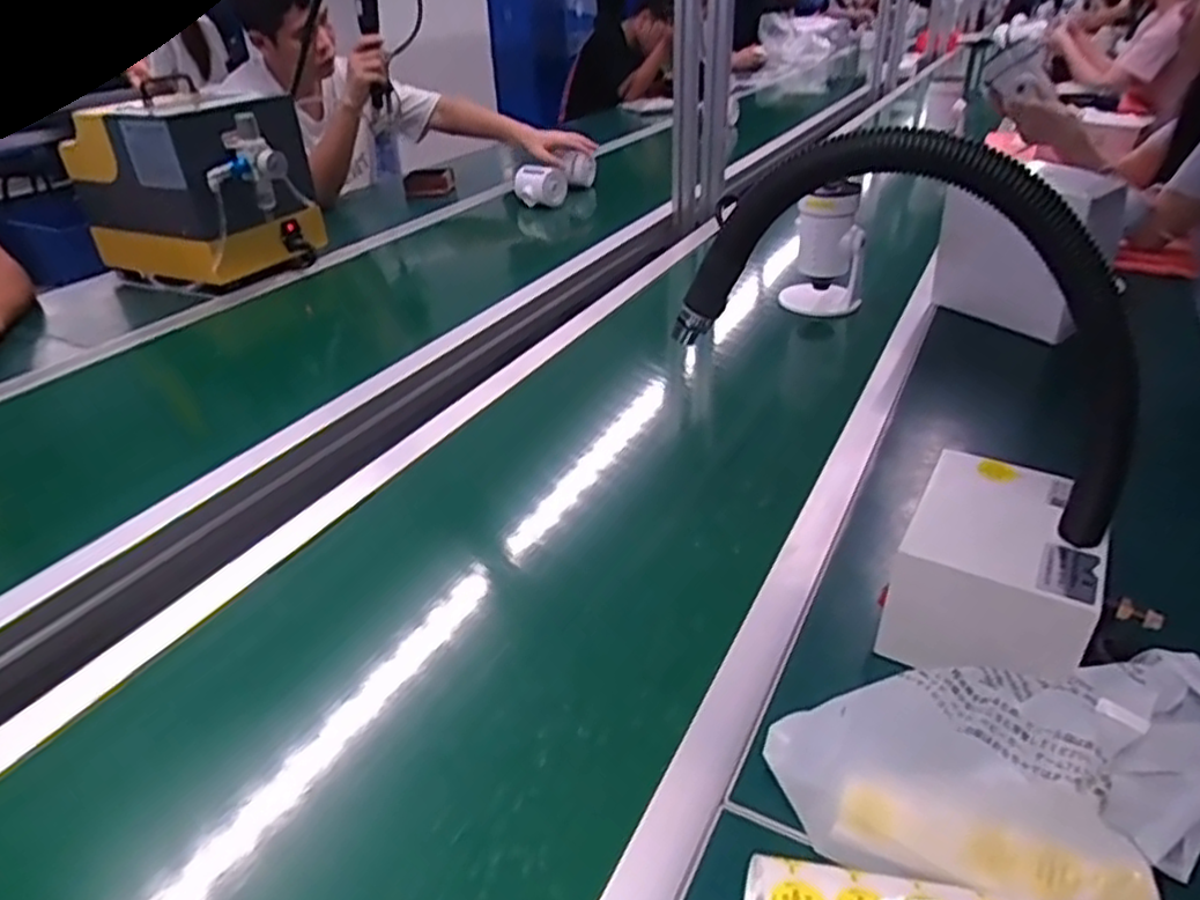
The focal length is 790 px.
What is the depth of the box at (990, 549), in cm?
59.7
